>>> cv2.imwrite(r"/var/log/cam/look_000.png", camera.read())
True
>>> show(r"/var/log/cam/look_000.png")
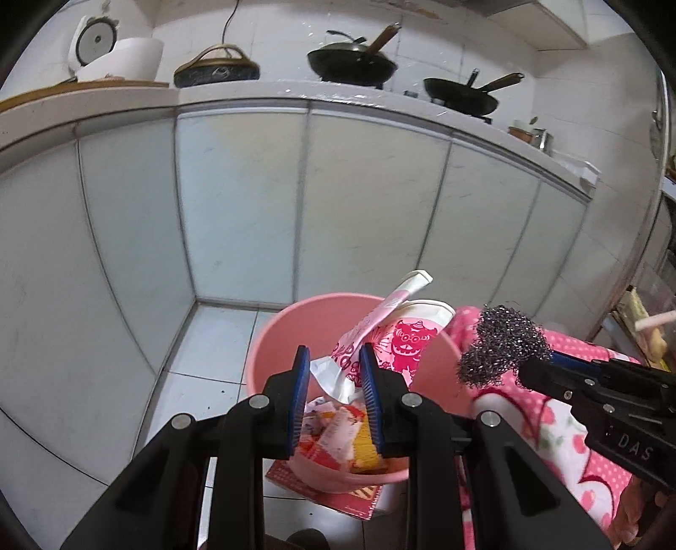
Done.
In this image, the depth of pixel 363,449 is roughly 320 mm.
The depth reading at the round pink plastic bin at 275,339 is 270 mm.
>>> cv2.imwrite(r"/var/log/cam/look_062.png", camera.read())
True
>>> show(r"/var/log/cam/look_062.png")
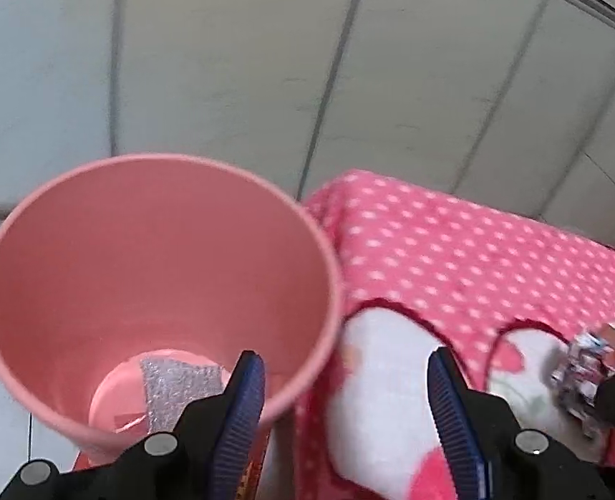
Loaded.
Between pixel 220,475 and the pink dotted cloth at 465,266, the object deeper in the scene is the pink dotted cloth at 465,266.
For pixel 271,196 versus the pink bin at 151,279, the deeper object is the pink bin at 151,279.
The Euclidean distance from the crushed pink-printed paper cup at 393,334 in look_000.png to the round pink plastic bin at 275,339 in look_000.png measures 164 mm.
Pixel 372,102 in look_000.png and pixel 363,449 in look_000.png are 726 mm apart.
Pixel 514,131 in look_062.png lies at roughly 966 mm from the camera.
